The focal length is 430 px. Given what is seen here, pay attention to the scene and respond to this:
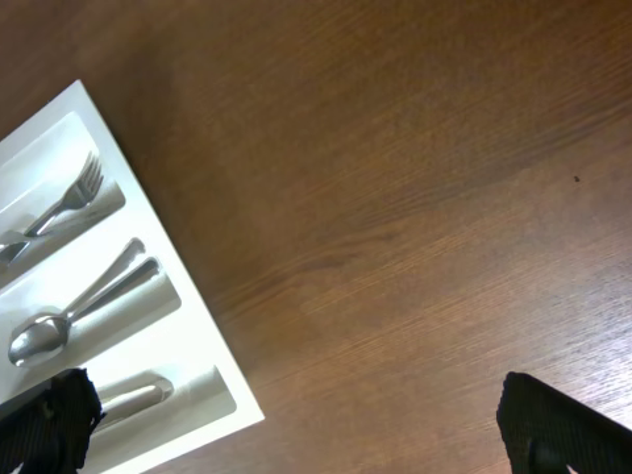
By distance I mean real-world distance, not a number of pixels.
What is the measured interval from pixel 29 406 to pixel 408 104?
35.0 cm

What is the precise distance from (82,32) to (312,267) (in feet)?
1.069

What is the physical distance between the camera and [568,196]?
35.2 centimetres

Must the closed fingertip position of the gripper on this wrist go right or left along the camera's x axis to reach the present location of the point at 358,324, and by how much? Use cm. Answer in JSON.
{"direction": "right", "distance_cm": 4.4}

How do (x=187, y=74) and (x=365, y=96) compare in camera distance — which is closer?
(x=365, y=96)

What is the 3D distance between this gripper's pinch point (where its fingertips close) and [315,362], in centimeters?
31.8

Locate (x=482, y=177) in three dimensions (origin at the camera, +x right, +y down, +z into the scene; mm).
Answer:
(138, -50, 361)

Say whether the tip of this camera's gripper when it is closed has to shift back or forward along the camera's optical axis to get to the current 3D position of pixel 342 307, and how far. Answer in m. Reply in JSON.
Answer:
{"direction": "forward", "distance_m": 0.297}

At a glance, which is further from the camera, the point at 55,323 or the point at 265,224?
the point at 55,323

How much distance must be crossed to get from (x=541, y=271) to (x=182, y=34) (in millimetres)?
381

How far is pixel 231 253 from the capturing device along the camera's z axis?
40.5 centimetres

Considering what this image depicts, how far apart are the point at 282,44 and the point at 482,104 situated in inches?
7.05

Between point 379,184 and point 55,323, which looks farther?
point 55,323

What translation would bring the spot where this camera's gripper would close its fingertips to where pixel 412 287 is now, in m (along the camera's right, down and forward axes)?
(0.089, 0.010, 0.285)

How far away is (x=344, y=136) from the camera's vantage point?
0.377m

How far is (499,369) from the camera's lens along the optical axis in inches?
14.72

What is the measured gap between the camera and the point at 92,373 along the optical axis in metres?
0.441

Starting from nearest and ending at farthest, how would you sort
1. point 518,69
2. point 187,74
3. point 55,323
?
1. point 518,69
2. point 187,74
3. point 55,323

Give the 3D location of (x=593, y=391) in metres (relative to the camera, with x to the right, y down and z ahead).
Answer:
(0.229, 0.128, 0.363)

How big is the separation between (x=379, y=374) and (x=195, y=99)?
307mm

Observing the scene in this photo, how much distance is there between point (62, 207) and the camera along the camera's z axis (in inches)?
16.61

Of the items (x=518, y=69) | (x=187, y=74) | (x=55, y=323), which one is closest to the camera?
(x=518, y=69)

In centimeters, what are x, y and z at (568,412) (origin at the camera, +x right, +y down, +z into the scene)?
(4.3, 3.0, 7.5)

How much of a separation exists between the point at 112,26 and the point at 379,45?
0.258 m

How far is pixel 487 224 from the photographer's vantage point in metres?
0.364

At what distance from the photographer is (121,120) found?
0.410 m

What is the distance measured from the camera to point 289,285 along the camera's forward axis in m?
0.398
